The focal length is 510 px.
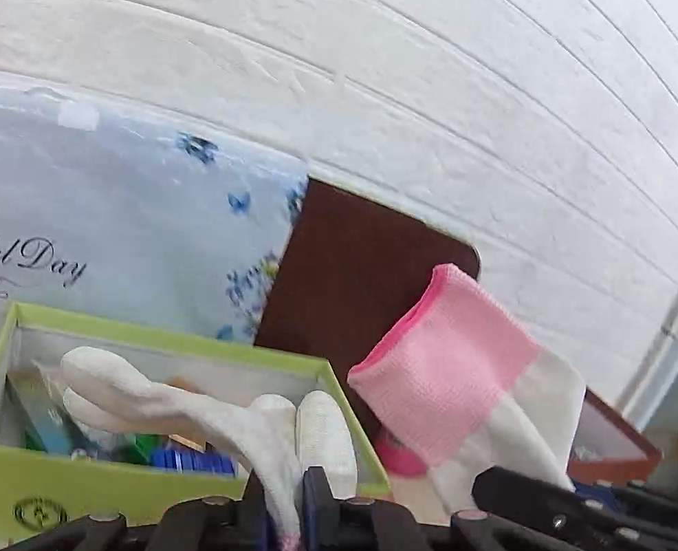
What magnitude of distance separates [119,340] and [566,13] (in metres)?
0.548

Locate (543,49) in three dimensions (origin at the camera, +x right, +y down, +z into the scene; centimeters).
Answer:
(21.6, -24.1, 47.0)

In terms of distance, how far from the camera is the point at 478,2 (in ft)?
1.393

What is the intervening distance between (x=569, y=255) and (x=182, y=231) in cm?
46.0

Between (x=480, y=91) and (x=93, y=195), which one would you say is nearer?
(x=93, y=195)

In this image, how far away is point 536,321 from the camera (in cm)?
61.8

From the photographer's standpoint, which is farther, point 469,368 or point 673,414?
point 673,414

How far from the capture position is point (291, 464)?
0.439ft

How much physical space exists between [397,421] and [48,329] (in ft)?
0.979

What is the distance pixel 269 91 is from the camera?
39.2 cm

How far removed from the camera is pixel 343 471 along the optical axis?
0.453ft

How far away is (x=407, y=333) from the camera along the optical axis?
207 mm

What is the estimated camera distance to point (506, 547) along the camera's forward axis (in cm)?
8.2

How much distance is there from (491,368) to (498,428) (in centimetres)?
2.5

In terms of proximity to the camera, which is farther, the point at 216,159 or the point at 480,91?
the point at 480,91

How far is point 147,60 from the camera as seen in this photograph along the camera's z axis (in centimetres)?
34.6

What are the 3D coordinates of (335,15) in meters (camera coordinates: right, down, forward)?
(0.002, -0.217, 0.386)
